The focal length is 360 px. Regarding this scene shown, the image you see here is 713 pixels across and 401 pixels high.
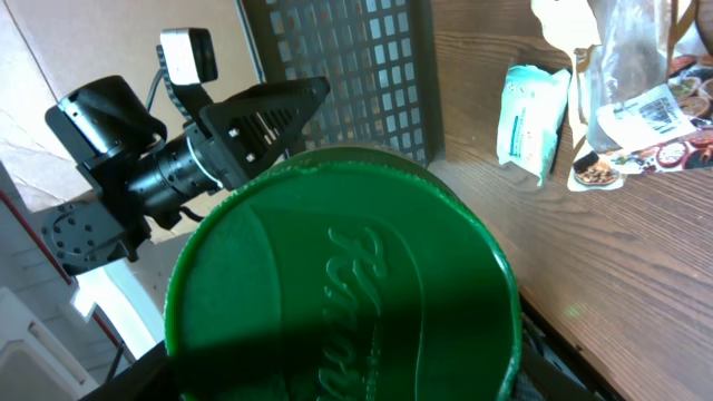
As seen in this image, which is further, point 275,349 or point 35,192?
point 35,192

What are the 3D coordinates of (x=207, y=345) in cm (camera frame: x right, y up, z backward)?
(-2.7, -2.7, -6.7)

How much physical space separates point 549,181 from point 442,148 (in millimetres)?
265

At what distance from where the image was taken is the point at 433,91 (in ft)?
1.984

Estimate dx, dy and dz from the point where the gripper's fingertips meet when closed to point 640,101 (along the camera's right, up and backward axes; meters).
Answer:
(0.185, 0.097, -0.136)

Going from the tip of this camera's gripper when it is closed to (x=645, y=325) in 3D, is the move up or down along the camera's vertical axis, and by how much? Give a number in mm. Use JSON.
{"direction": "down", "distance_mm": 84}

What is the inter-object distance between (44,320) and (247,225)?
437.2 cm

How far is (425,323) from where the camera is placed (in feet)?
0.217

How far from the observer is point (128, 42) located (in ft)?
2.289

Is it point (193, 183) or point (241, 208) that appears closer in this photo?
point (241, 208)

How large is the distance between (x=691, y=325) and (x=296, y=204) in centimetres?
37.8

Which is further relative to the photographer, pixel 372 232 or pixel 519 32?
pixel 519 32

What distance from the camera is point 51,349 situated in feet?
10.765

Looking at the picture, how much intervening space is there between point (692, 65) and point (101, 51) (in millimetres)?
866

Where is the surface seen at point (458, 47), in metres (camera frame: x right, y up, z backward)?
(0.148, 0.213, -0.507)

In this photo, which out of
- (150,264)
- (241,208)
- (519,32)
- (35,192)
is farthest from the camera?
(35,192)

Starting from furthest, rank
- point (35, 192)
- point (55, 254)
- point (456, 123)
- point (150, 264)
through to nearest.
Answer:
1. point (35, 192)
2. point (456, 123)
3. point (150, 264)
4. point (55, 254)

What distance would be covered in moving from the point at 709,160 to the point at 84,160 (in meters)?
0.448

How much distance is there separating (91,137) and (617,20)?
41.2 cm

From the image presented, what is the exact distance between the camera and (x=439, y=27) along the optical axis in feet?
1.779

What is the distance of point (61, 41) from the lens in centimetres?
67.4

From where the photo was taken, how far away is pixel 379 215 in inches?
2.57

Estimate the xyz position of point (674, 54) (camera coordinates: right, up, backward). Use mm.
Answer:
(202, 91, -226)

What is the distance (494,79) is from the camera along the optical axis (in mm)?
449

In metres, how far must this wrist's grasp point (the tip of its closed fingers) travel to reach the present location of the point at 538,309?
0.493

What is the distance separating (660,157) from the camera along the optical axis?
234mm

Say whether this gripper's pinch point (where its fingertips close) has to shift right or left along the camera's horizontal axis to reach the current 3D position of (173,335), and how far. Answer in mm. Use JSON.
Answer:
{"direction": "left", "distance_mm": 33}
